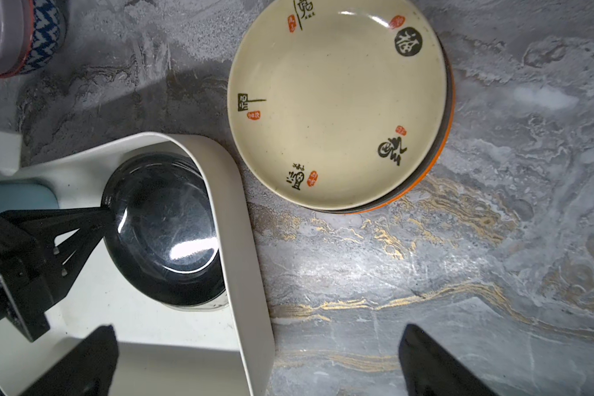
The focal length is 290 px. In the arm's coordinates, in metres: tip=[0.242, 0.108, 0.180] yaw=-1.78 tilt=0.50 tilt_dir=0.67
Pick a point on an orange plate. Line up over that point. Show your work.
Orange plate: at (441, 154)
Where the gripper would land: (330, 207)
Gap right in the picture ~ 0.079 m
Gap up in the picture ~ 0.045 m
Picture right, in the arm's axes = (cos(yaw), sin(yaw)) = (cos(-1.78), sin(-1.78)) = (-0.208, -0.978)
Picture up, in the arm's axes = (-sin(yaw), cos(yaw)) = (0.978, -0.208)
Move = gap right * picture right + gap up * picture up = 0.079 * (-0.208, -0.978) + 0.045 * (0.978, -0.208) = (0.028, -0.087) m
New position = tip + move = (0.242, 0.108) + (0.028, -0.087) = (0.270, 0.021) m
Distance to move = sqrt(0.028**2 + (-0.087)**2) = 0.091 m
Already lined up (within 0.02 m)? 0.091 >= 0.02, so no
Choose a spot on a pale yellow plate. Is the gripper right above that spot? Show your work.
Pale yellow plate: at (337, 96)
Where the gripper would land: (330, 207)
Gap right in the picture ~ 0.004 m
Gap up in the picture ~ 0.087 m
Picture right, in the arm's axes = (cos(yaw), sin(yaw)) = (cos(-1.78), sin(-1.78)) = (-0.208, -0.978)
Picture up, in the arm's axes = (-sin(yaw), cos(yaw)) = (0.978, -0.208)
Move = gap right * picture right + gap up * picture up = 0.004 * (-0.208, -0.978) + 0.087 * (0.978, -0.208) = (0.084, -0.022) m
New position = tip + move = (0.242, 0.108) + (0.084, -0.022) = (0.326, 0.086) m
Distance to move = sqrt(0.084**2 + (-0.022)**2) = 0.087 m
Lined up (within 0.02 m)? 0.087 >= 0.02, so no
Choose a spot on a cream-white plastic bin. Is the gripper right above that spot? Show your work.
Cream-white plastic bin: at (172, 373)
Where the gripper would land: (330, 207)
Gap right in the picture ~ -0.165 m
Gap up in the picture ~ -0.191 m
Picture right, in the arm's axes = (cos(yaw), sin(yaw)) = (cos(-1.78), sin(-1.78)) = (-0.208, -0.978)
Picture up, in the arm's axes = (-sin(yaw), cos(yaw)) = (0.978, -0.208)
Move = gap right * picture right + gap up * picture up = -0.165 * (-0.208, -0.978) + (-0.191) * (0.978, -0.208) = (-0.152, 0.201) m
New position = tip + move = (0.242, 0.108) + (-0.152, 0.201) = (0.090, 0.309) m
Distance to move = sqrt((-0.152)**2 + 0.201**2) = 0.252 m
Lined up (within 0.02 m)? 0.252 >= 0.02, so no
